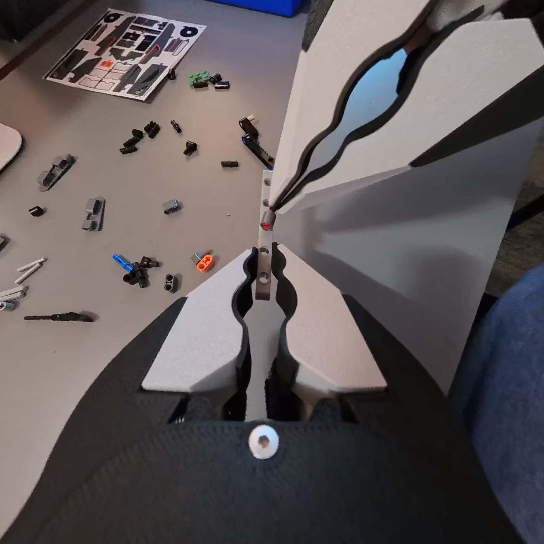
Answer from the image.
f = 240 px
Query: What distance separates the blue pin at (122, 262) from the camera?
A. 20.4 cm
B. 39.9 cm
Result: A
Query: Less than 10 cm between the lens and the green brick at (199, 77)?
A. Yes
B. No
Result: B
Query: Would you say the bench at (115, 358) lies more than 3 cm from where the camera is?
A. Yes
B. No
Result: A
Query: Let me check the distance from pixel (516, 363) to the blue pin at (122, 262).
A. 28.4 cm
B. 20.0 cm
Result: A
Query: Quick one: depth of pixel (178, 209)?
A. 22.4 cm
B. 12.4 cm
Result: A
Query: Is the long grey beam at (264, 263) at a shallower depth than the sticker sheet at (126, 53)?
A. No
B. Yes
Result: B
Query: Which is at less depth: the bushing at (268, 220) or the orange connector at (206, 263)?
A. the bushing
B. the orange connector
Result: A
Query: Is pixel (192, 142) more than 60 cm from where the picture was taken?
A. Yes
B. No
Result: B
